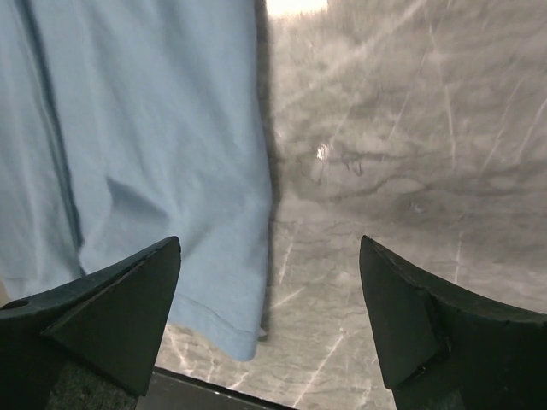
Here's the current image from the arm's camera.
Please say whether the cloth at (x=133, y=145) lies to the right of the robot's hand.
no
Depth of the cloth from the viewer?
20 centimeters
